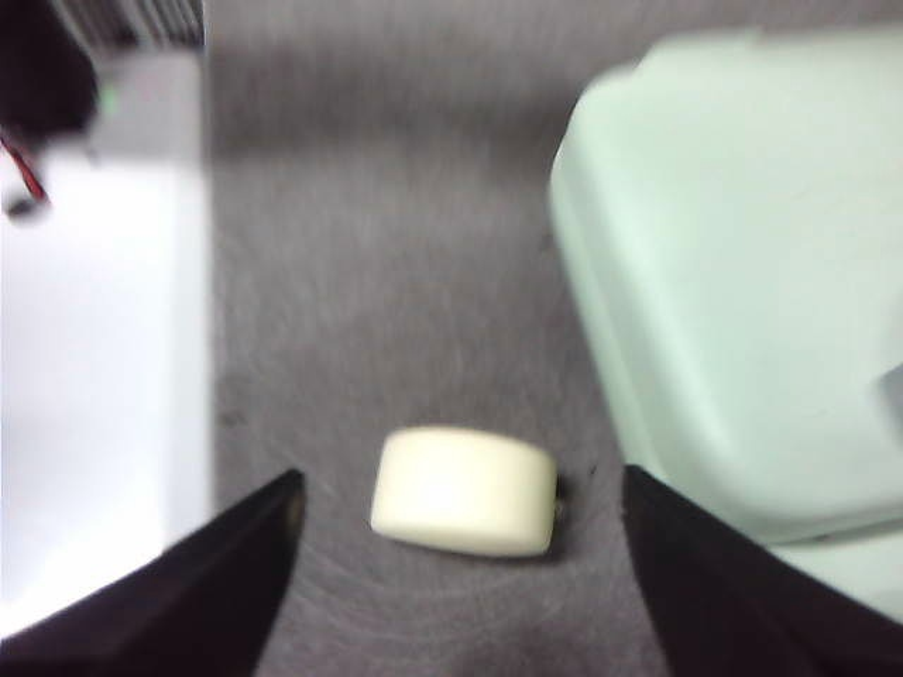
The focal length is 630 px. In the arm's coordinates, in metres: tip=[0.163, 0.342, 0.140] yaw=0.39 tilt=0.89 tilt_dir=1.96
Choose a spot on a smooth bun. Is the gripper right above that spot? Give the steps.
Smooth bun: pixel (464, 492)
Where the gripper would land: (462, 585)
Gap right in the image ≈ 0.000 m
Gap up in the image ≈ 0.022 m
Image right, in the arm's axes = (cos(yaw), sin(yaw)) = (cos(0.39), sin(0.39)) = (0.925, 0.380)
Image up, in the arm's axes = (-sin(yaw), cos(yaw)) = (-0.380, 0.925)
Move = gap right × image right + gap up × image up = 0.000 × (0.925, 0.380) + 0.022 × (-0.380, 0.925) = (-0.008, 0.020) m
Target = tip + move = (0.163, 0.342) + (-0.008, 0.020) = (0.155, 0.362) m
Distance to move = √((-0.008)² + 0.020²) = 0.022 m
Lined up (within 0.02 m)? 0.022 ≥ 0.02, so no
